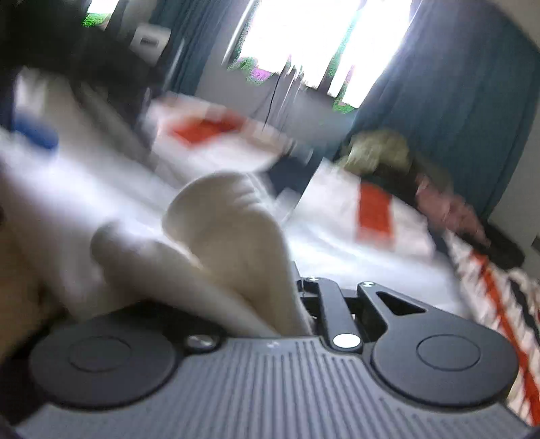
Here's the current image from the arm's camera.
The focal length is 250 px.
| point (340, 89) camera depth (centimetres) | 168.6 |
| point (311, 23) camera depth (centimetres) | 155.6 |
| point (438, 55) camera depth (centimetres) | 125.7 |
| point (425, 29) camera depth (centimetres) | 120.3 |
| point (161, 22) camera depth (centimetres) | 147.8 |
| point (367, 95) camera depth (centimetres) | 145.2 |
